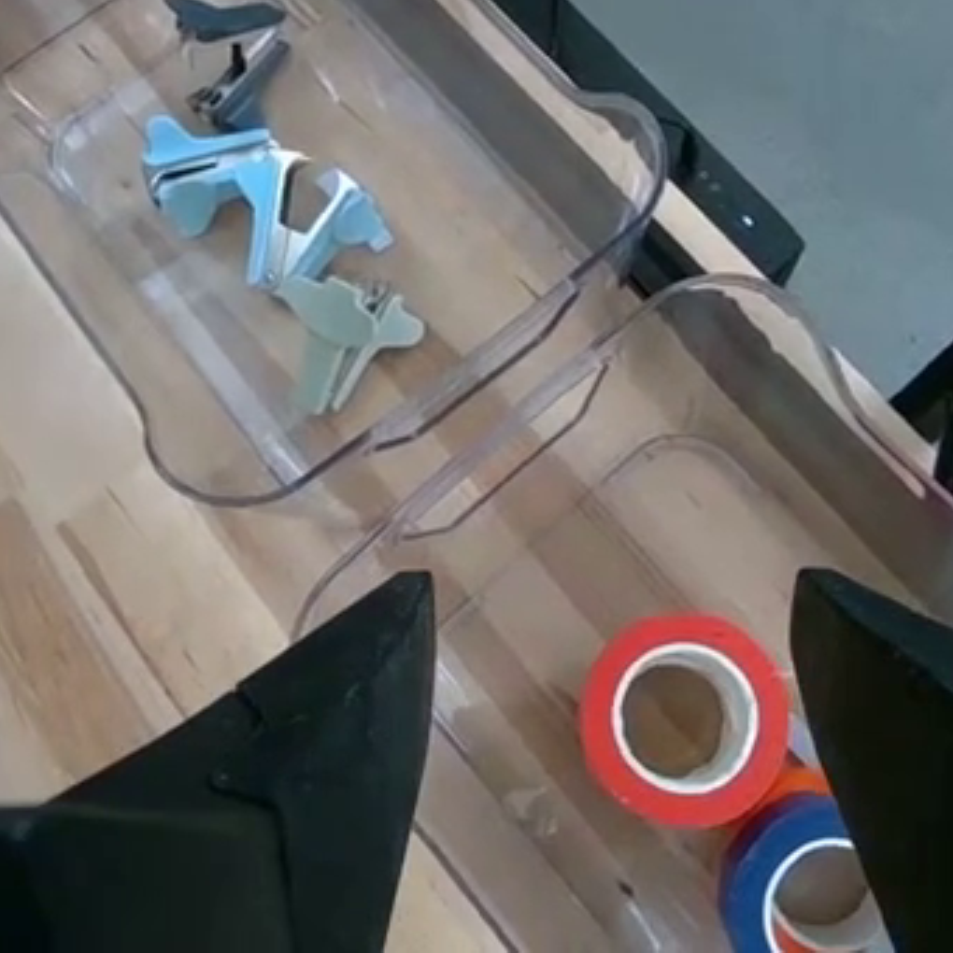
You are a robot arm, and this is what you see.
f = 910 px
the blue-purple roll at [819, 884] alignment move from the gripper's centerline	right: 78mm, down: 174mm
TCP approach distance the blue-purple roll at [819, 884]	124mm
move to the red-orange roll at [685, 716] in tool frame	right: 39mm, down: 140mm, forward: 164mm
